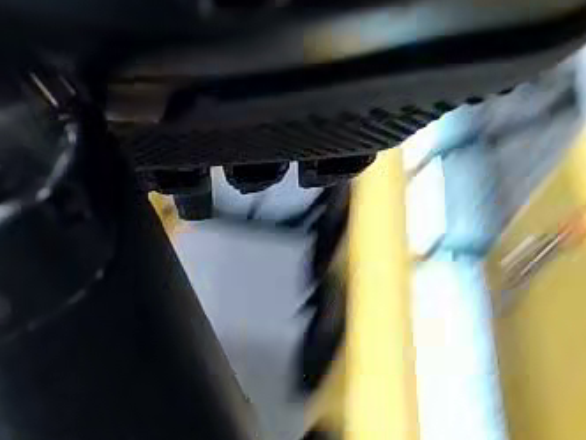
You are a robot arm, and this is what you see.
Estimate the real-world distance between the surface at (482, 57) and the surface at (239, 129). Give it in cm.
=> 3.2 cm
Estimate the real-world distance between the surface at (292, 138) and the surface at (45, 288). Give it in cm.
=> 4.6 cm
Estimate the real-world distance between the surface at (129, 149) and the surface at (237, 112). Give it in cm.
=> 1.9 cm
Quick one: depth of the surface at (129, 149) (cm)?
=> 8.3 cm
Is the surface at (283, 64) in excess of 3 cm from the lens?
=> Yes
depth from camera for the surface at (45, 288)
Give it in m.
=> 0.061 m
